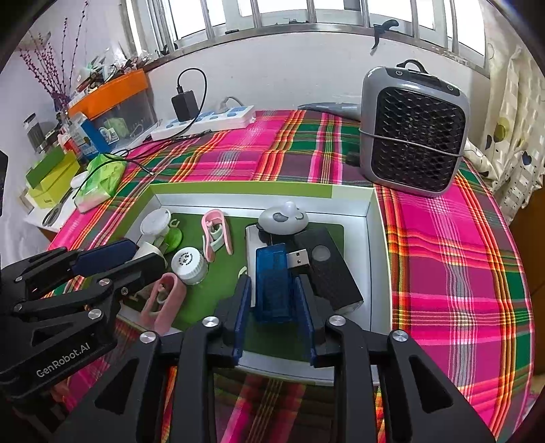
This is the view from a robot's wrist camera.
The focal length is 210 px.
Question: The green tissue pack at <100, 180> — depth?
[a] 26.6 cm [b] 15.3 cm
Answer: a

Question: What's the spatial distance between the grey fan heater at <412, 129> and the black block at <326, 269>?
[a] 144.0 cm [b] 31.7 cm [c] 14.9 cm [d] 67.6 cm
Answer: c

Question: Checking: how far is the green-and-white spool at <157, 224> from my camera right now?
[a] 3.9 cm [b] 1.9 cm [c] 8.0 cm [d] 16.7 cm
Answer: d

Question: Which object lies further away from the lens, the black charger at <184, 106> or the black block at <326, 269>?
[a] the black charger [b] the black block
Answer: a

Question: For this image, determine the depth of the green-lined box lid at <373, 218>.
[a] 15.6 cm [b] 33.5 cm
Answer: a

Question: delta depth the spot at <354, 124> vs the grey fan heater at <412, 129>?
[a] 31.0 cm [b] 18.5 cm
Answer: b

Question: From the camera, how far is the spot at <145, 285>?
[a] 5.4 cm [b] 24.1 cm [c] 11.4 cm
Answer: c

